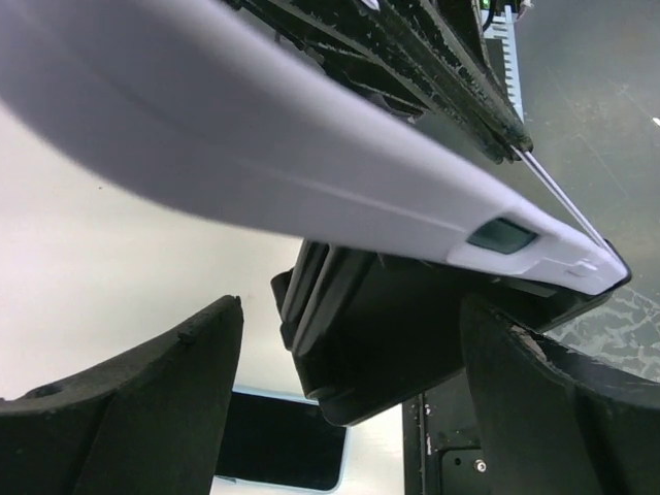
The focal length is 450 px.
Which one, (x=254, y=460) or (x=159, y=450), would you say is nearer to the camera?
(x=159, y=450)

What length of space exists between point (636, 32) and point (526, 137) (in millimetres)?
580

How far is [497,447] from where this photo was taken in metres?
0.107

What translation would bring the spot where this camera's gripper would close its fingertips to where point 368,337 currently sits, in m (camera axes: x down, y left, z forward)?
(0.012, -0.007, 0.005)

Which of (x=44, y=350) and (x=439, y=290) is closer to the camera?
(x=439, y=290)

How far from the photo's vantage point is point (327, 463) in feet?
1.256

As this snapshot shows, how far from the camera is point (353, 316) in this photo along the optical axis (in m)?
0.153

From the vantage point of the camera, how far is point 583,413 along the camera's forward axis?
0.218 ft

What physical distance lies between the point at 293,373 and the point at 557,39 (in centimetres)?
48.8

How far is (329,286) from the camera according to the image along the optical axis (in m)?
0.129

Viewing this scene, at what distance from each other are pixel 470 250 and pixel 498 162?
4.8cm

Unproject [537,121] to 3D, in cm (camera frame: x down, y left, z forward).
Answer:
(-14.2, -23.4, 48.8)

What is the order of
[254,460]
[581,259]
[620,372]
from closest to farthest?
[620,372], [581,259], [254,460]

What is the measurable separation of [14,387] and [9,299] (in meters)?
0.076

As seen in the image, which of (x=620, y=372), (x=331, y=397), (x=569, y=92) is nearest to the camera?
(x=620, y=372)

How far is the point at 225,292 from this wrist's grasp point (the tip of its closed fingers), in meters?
0.292

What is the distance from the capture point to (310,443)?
38.6 centimetres

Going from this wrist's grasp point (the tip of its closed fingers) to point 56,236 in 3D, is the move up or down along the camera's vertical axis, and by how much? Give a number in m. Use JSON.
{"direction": "up", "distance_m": 0.029}

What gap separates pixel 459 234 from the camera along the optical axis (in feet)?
0.248

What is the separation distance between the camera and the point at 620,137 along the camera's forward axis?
491 mm

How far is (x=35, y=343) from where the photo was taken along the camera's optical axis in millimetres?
400

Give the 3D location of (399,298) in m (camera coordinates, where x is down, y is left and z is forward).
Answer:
(0.017, -0.023, 0.146)

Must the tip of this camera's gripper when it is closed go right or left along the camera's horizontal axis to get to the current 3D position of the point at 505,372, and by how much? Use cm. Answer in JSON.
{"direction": "right", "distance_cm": 3.4}

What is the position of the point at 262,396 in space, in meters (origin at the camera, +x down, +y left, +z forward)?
(0.130, 0.058, 0.392)

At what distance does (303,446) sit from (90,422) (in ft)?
1.157

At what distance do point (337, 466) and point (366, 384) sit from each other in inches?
10.47

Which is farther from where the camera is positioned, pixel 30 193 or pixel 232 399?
pixel 30 193
